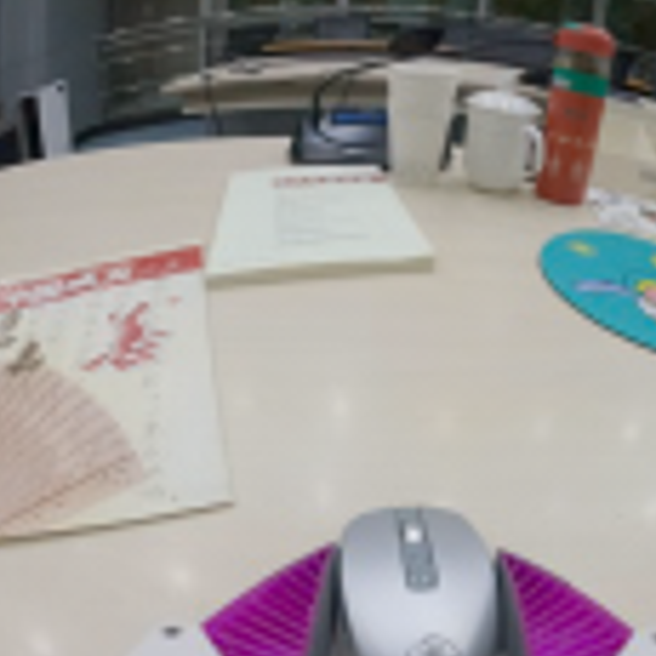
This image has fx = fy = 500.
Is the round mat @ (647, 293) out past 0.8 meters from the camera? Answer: No
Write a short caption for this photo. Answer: Gripper with a computer mouse at a cluttered table
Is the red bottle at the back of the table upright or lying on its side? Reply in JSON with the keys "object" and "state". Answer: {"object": "red bottle", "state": "upright"}
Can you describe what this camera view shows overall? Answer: A pale, shiny tabletop holds some printed booklets or papers, a cup, a mug, a red bottle and a colourful mat. A silver computer mouse is at the bottom, between the purple ridged fingers of a gripper. Behind the table are more tables or desks, slightly blurred.
